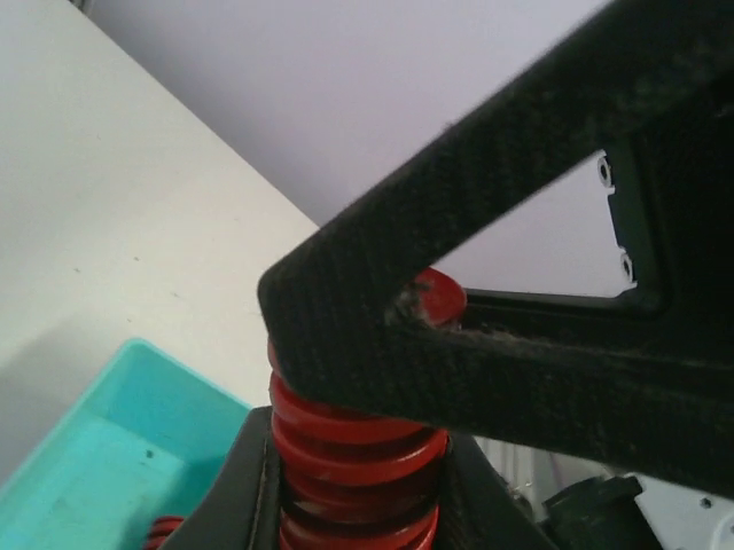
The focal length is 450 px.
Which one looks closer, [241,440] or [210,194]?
[241,440]

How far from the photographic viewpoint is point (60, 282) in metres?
0.300

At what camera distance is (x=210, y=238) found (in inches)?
16.77

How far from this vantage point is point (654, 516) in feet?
0.958

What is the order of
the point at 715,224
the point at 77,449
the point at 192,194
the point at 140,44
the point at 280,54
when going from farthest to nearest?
1. the point at 140,44
2. the point at 280,54
3. the point at 192,194
4. the point at 77,449
5. the point at 715,224

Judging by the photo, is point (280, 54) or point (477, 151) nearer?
point (477, 151)

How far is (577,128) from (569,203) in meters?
0.549

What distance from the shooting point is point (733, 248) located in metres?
0.068

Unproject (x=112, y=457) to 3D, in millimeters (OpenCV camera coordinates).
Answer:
(-143, 101, 252)

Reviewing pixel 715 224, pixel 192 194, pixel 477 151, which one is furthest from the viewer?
pixel 192 194

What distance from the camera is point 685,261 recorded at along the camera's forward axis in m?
0.070

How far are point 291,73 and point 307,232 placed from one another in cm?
19.2

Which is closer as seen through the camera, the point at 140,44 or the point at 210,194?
the point at 210,194

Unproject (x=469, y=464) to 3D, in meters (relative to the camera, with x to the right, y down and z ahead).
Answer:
(0.016, 0.028, 0.069)

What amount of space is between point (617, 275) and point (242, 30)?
0.546 m

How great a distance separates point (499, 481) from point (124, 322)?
311mm

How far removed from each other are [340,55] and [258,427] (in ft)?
1.728

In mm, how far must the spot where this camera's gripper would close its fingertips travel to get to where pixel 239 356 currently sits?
284

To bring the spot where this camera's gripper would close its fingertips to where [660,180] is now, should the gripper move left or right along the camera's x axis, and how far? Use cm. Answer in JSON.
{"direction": "right", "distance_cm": 4.5}

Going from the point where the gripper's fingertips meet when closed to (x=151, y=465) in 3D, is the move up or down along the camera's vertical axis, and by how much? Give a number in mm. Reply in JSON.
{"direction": "down", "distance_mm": 75}

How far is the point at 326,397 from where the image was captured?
0.053 metres

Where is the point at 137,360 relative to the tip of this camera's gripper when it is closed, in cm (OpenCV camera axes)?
(-12.1, 0.8, 14.0)

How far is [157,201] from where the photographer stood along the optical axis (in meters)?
0.410

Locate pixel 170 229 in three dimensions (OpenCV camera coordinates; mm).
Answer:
(-173, -45, 398)

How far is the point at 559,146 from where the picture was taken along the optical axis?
1.57 inches

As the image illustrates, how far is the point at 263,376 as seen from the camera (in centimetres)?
36.3
